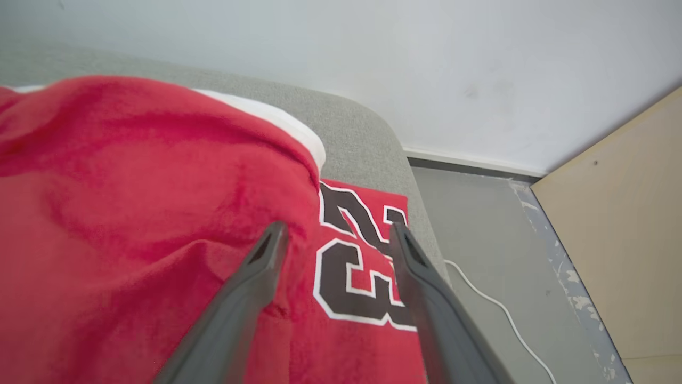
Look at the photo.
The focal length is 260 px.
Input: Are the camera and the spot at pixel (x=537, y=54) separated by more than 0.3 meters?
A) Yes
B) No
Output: A)
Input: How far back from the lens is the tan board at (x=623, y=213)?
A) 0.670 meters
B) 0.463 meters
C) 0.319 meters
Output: A)
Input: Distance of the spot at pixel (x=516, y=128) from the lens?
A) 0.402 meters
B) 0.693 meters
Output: B)
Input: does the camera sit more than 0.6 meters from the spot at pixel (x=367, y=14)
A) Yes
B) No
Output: B)
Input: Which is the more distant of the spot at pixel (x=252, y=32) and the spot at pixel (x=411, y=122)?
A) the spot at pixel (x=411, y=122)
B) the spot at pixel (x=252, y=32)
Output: A)
